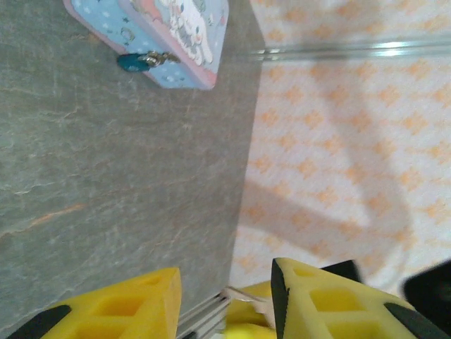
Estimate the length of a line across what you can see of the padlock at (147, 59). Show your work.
True span ~ 2.0 cm
Endpoints: (147, 52), (149, 69)
Span in the image = sqrt((149 - 147)**2 + (69 - 52)**2) = 17 px
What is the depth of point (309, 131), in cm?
78.3
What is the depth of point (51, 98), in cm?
24.0
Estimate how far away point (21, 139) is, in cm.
22.1
